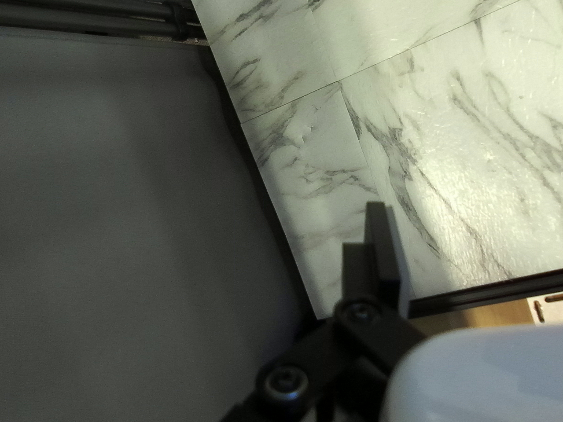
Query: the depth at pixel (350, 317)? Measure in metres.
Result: Its depth is about 0.100 m.
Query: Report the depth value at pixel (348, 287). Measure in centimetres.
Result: Its depth is about 11.6 cm.
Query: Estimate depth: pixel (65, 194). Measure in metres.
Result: 0.466 m from the camera.
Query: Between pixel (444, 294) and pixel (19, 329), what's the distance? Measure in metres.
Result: Estimated: 0.477 m.
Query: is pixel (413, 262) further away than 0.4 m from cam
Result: Yes.
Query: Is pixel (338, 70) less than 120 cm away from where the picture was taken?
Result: Yes.
